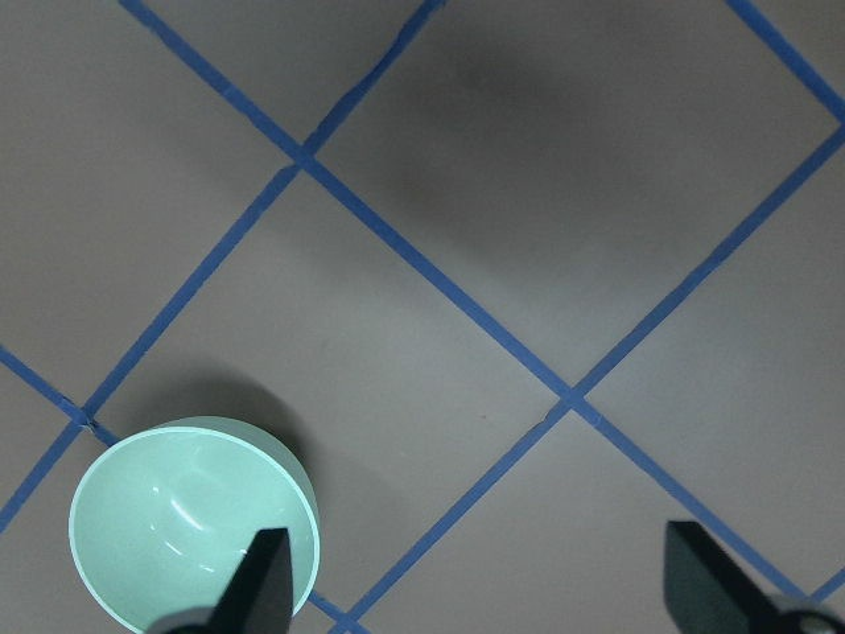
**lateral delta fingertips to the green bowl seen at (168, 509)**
0.186 m left, roughly.

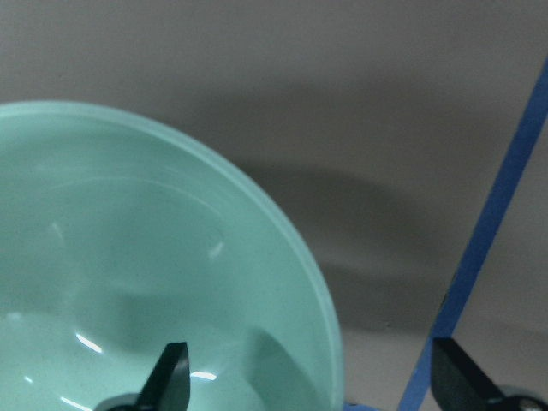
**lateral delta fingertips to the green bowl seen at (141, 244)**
0.069 m left, roughly.

